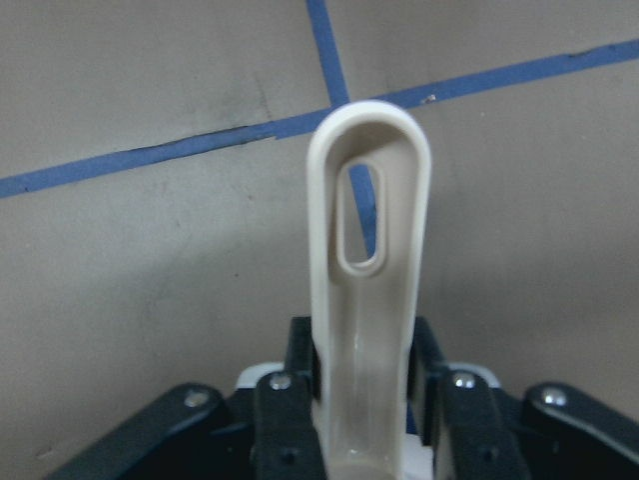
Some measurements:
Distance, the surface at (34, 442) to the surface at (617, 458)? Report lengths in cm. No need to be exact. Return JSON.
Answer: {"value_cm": 27}
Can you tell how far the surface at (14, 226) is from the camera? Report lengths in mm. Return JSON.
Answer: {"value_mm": 247}
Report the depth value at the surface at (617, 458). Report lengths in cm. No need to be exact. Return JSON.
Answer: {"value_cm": 9}
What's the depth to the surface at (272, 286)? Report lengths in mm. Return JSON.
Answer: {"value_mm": 245}
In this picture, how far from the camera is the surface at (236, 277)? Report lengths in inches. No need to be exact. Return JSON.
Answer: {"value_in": 10}
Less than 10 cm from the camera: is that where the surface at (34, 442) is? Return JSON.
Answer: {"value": false}
